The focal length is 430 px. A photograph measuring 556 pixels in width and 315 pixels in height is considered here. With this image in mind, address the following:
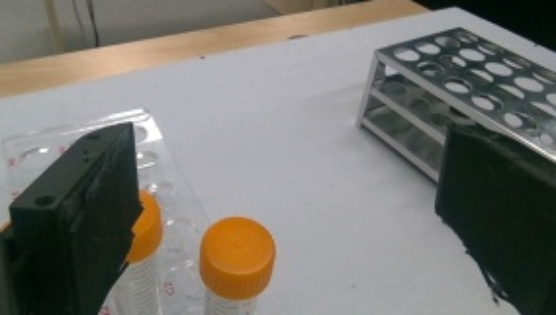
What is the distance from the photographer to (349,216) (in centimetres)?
29.4

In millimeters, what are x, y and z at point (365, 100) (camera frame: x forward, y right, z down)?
(353, 70, -47)

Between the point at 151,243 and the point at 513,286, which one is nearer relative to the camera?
the point at 513,286

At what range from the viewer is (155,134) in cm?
22.8

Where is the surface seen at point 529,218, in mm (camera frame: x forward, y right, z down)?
(77, 43, 10)

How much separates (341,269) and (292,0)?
1.908m

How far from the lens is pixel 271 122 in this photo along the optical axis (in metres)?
0.365

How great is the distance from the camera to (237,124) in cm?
35.7

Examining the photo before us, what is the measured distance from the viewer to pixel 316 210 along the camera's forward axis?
0.965 ft

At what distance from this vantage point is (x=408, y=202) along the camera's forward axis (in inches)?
12.24

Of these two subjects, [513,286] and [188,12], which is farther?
[188,12]

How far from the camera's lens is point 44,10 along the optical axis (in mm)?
2066

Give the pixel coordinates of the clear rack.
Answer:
(167,167)

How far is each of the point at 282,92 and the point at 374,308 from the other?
21.9 cm

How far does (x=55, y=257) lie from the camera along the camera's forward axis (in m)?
0.063

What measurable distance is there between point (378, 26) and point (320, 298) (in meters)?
0.395

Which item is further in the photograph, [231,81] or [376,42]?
[376,42]

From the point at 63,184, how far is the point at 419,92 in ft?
0.985
